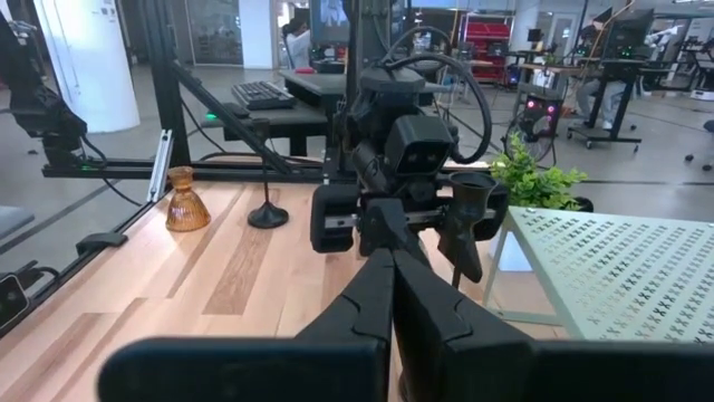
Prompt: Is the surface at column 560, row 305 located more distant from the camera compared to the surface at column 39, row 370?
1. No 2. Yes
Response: 1

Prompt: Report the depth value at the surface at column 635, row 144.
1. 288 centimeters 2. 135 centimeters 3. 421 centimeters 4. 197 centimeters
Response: 3

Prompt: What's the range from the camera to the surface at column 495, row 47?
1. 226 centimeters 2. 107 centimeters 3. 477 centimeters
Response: 3

